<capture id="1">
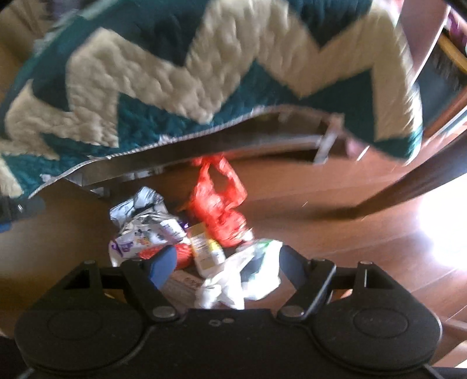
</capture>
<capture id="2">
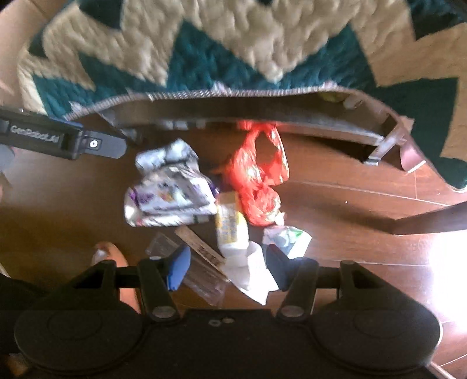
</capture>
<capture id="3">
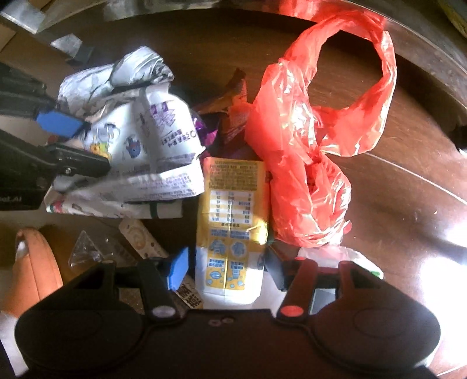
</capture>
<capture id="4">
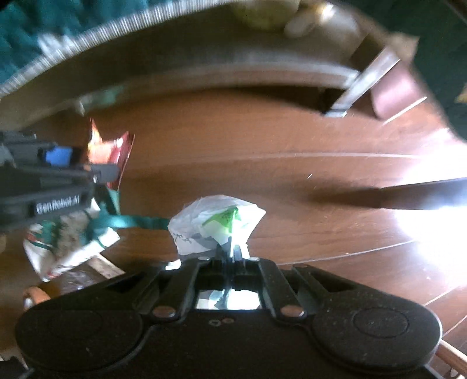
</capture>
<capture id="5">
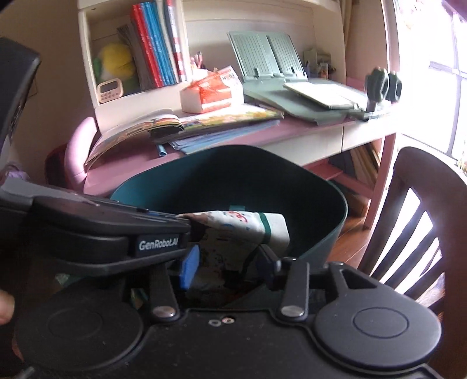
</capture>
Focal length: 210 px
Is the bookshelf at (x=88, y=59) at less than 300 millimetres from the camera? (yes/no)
no
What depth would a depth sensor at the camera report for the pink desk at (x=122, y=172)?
304 millimetres
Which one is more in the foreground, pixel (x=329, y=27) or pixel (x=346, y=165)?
pixel (x=329, y=27)
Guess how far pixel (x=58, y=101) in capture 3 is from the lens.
170 millimetres
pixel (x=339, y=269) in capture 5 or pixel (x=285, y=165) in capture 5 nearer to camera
pixel (x=339, y=269) in capture 5
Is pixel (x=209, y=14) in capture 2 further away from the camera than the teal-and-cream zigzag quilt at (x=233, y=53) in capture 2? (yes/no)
no
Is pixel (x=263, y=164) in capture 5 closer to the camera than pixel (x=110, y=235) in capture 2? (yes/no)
yes
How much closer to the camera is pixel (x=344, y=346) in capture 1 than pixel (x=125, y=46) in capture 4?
147 millimetres
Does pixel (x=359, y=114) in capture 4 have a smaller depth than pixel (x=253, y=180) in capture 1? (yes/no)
yes
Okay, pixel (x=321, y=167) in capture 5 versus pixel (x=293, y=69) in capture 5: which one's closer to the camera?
pixel (x=293, y=69) in capture 5
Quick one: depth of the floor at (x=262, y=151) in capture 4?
288 millimetres
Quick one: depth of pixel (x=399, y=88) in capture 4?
200 millimetres
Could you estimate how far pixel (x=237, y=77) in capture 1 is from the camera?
206 millimetres
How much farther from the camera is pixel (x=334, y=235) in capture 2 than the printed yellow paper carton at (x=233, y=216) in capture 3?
235 millimetres
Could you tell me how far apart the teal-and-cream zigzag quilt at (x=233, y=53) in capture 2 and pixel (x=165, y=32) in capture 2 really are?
74 millimetres
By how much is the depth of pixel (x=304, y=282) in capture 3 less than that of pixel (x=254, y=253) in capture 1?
320 millimetres
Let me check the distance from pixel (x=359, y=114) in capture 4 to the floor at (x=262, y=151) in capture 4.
183 millimetres
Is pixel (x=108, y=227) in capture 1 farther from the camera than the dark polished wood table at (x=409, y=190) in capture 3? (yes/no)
yes
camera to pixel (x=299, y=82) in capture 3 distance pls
143 millimetres
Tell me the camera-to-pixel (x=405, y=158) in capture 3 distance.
168 millimetres
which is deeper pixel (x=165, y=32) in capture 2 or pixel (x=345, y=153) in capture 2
pixel (x=345, y=153) in capture 2
